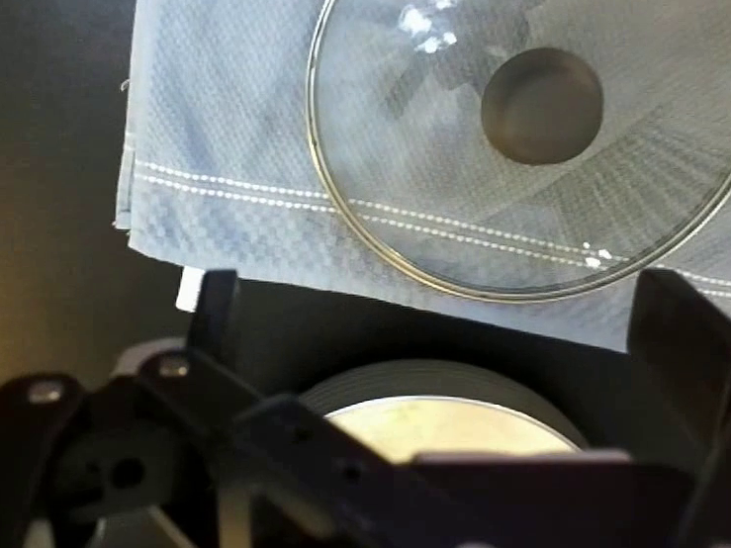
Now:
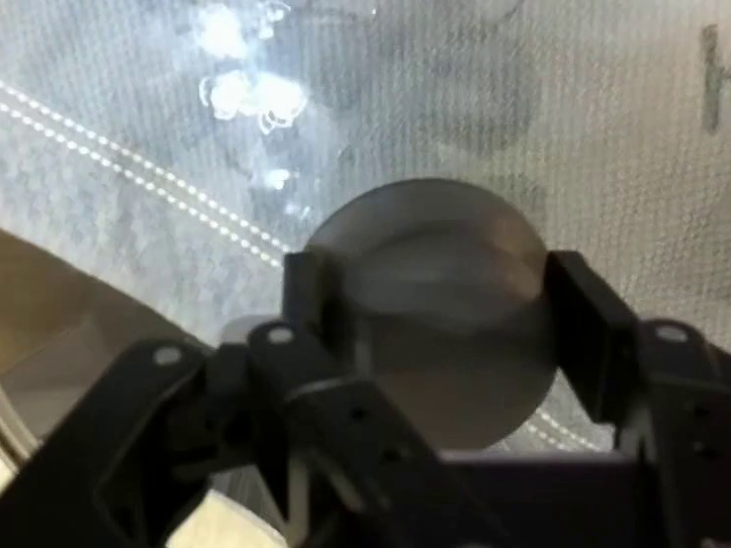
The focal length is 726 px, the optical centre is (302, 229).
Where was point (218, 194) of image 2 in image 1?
[397, 202]
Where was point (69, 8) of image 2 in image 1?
[263, 115]
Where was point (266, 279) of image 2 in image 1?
[449, 249]
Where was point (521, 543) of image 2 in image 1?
on the gripper
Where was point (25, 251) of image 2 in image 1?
[276, 289]
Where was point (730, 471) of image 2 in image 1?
on the gripper
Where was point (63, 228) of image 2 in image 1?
[299, 263]
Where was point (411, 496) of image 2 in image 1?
on the gripper
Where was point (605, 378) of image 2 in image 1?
on the gripper
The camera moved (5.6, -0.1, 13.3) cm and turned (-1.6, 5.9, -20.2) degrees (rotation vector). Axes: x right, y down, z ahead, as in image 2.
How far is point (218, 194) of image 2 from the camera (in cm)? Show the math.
Same point in image 1: (397, 202)
Lens distortion: small
With the camera's turn undone = (397, 202) rotated by (1.6, -5.9, 20.2) degrees = (330, 204)
Parallax in x = 330 - 218 = 112 px
Pixels from centre = 330 - 302 = 28 px
Depth = (focal length * move right - pixels from centre * move ahead) / parallax = (726 * 5.6 - 28 * 13.3) / 112 = (4065.6 - 372.4) / 112 = 3693.2 / 112 = 33.0 cm
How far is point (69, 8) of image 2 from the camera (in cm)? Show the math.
Same point in image 1: (263, 115)
Lens distortion: small
With the camera's turn undone = (263, 115) rotated by (1.6, -5.9, 20.2) degrees = (235, 74)
Parallax in x = 235 - 69 = 166 px
Pixels from centre = 235 - 302 = -67 px
Depth = (focal length * move right - pixels from centre * move ahead) / parallax = (726 * 5.6 - (-67) * 13.3) / 166 = (4065.6 - (-891.1)) / 166 = 4956.7 / 166 = 29.9 cm
